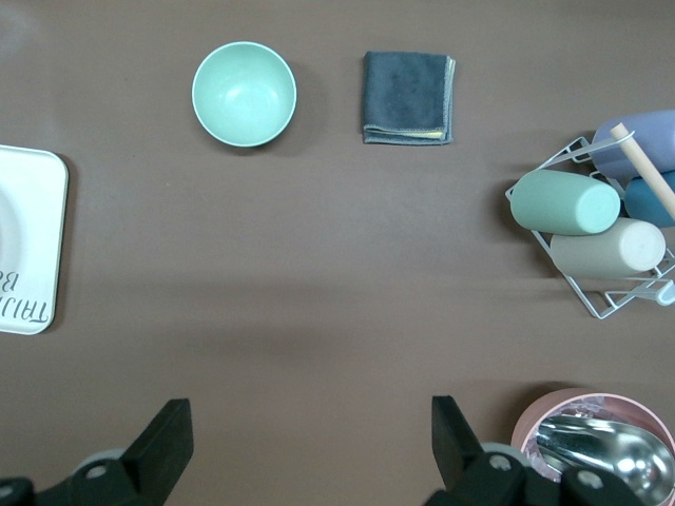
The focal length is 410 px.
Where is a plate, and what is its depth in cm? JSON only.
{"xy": [34, 176], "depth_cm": 58.0}
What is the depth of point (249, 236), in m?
0.584
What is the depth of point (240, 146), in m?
0.534
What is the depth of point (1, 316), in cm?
59.1
